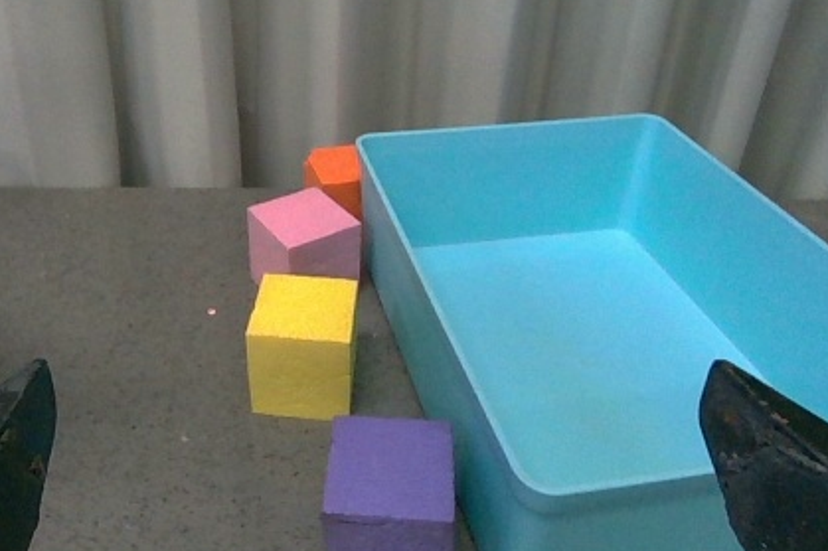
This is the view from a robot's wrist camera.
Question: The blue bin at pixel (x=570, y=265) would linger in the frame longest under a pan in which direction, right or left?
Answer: Right.

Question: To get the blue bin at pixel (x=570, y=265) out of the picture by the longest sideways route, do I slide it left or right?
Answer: Left.

